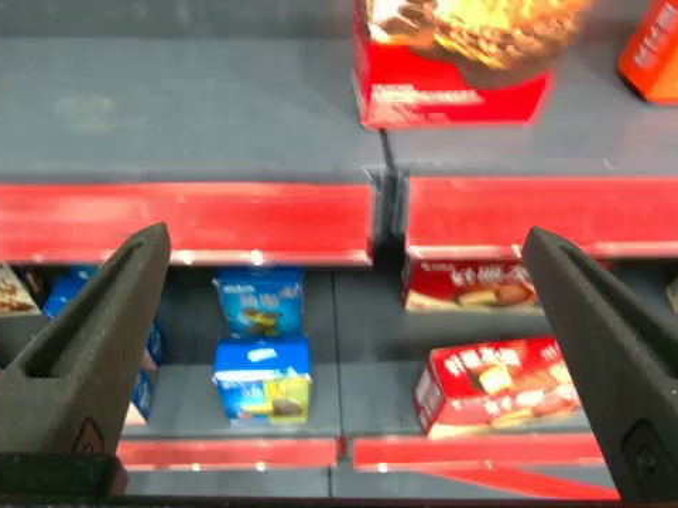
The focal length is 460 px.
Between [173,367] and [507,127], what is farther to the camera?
[173,367]

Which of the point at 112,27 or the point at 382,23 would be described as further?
the point at 112,27

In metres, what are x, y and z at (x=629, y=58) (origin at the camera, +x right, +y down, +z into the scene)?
(0.174, -0.118, 0.285)

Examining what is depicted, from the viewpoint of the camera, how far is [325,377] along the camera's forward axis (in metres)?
0.598

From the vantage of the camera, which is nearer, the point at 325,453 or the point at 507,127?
the point at 507,127

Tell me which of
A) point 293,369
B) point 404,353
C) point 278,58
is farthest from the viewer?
point 404,353

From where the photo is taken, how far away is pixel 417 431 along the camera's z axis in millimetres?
564

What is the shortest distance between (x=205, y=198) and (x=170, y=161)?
2.8cm

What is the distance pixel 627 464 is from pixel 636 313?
1.10 inches

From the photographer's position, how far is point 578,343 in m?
0.100

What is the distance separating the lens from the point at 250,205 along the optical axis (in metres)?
0.233

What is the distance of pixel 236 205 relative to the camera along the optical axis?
232 mm

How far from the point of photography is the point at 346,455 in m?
0.585

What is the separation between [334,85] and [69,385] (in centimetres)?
24.9

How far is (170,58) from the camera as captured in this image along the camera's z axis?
29.7 cm

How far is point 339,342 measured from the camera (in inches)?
24.78

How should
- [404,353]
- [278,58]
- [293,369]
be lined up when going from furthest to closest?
1. [404,353]
2. [293,369]
3. [278,58]

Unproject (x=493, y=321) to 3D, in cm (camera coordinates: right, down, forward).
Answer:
(21.5, 9.4, 65.6)

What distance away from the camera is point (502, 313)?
2.179 ft

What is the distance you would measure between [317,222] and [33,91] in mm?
194

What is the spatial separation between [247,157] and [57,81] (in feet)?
0.473

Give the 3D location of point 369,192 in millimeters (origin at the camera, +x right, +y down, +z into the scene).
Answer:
(15, -31, 232)

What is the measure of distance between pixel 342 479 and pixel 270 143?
505mm
